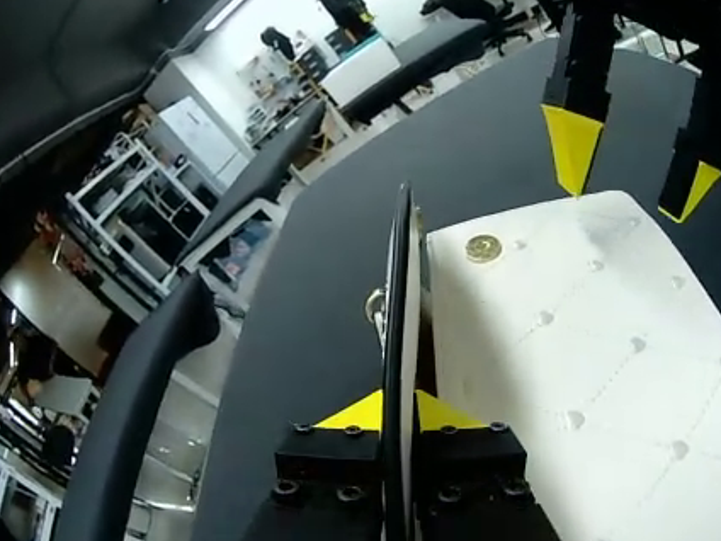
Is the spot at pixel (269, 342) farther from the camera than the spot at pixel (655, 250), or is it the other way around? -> The spot at pixel (269, 342)
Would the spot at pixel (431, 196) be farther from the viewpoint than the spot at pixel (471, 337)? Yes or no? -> Yes
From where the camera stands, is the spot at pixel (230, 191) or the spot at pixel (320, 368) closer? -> The spot at pixel (320, 368)
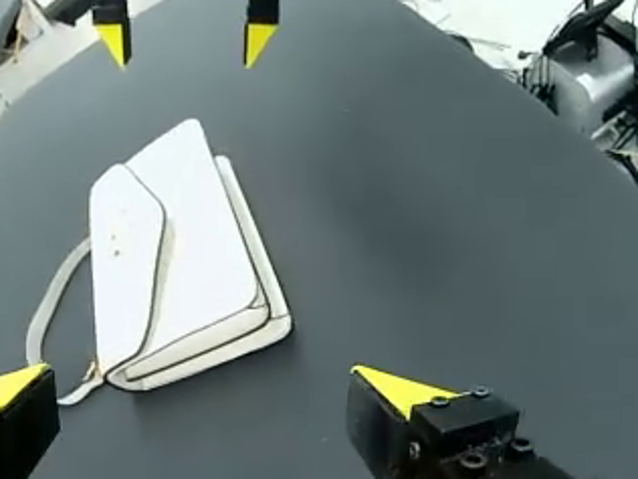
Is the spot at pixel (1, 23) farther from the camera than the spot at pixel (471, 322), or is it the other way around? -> The spot at pixel (1, 23)
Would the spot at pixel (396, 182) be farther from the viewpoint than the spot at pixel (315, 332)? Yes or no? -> Yes
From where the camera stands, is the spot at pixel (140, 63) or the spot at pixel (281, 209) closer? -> The spot at pixel (281, 209)
